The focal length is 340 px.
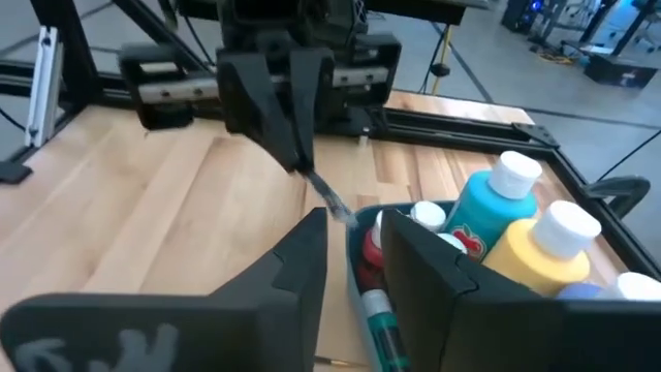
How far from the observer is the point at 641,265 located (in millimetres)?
380

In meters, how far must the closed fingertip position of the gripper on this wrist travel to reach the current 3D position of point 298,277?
0.05

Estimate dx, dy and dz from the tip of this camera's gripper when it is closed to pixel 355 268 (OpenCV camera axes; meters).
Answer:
(0.013, 0.049, 0.171)

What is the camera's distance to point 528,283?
202 mm

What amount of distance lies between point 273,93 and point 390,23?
4.20 metres

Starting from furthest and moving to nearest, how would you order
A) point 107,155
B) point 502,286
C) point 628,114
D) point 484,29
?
point 484,29 > point 628,114 > point 107,155 > point 502,286

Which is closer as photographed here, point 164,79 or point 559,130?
point 164,79

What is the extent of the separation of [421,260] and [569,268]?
0.18 metres

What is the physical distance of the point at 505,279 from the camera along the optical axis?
2.52 inches

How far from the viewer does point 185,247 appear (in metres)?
0.34

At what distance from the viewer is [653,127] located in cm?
277.1

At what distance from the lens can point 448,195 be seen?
44.9 cm

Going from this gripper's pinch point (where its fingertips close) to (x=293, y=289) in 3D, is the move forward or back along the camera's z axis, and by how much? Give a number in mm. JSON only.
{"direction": "back", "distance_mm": 50}

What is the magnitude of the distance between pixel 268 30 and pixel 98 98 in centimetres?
39.6

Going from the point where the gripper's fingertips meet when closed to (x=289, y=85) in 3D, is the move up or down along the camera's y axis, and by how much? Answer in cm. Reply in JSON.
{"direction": "up", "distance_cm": 8.7}

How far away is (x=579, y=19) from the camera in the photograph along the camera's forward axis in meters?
3.79

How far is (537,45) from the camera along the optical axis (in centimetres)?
398.5

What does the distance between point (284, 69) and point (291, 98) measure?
0.107 ft

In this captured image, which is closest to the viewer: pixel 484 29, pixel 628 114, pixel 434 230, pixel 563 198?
pixel 434 230

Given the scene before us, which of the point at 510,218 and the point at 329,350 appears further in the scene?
the point at 329,350

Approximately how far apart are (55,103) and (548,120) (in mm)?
3111

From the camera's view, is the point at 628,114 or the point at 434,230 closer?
the point at 434,230

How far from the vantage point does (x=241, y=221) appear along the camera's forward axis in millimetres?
369

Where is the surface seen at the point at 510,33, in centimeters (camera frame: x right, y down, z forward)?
(243.9, -204.8, 440.3)

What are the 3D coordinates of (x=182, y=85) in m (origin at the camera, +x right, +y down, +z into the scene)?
(-0.096, -0.068, 0.221)

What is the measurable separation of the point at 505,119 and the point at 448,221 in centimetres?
45.4

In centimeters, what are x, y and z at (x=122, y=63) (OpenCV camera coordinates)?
(-11.8, -7.2, 19.1)
